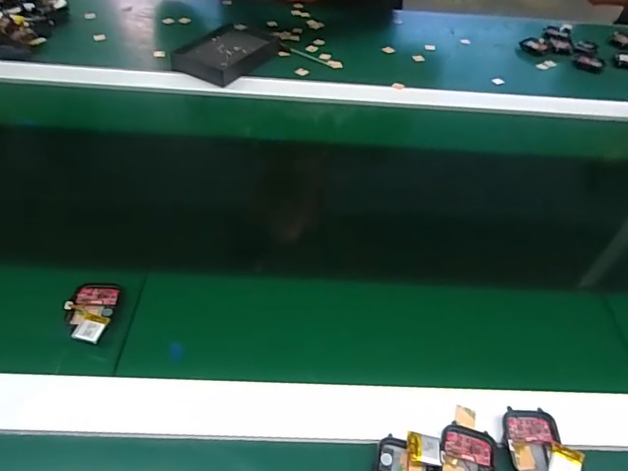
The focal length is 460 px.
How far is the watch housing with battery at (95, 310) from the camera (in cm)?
35.7
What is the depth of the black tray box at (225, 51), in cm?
65.0
